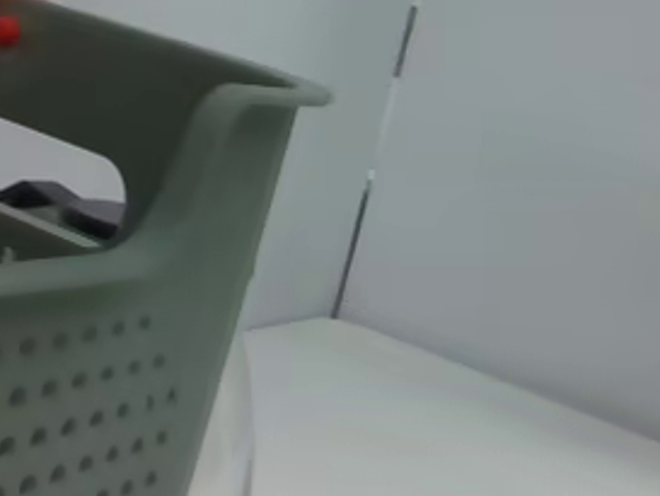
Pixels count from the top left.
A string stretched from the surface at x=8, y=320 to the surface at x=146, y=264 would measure 1.3 inches.
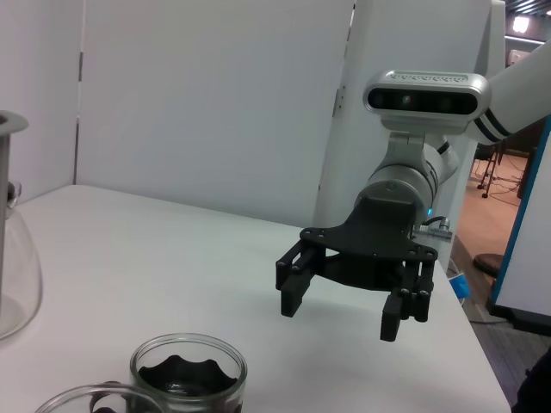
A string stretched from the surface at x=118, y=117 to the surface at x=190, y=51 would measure 6.1 inches.
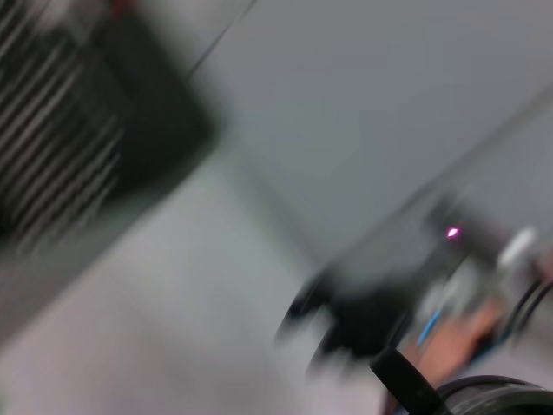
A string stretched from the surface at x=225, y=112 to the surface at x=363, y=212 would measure 11.3 inches.
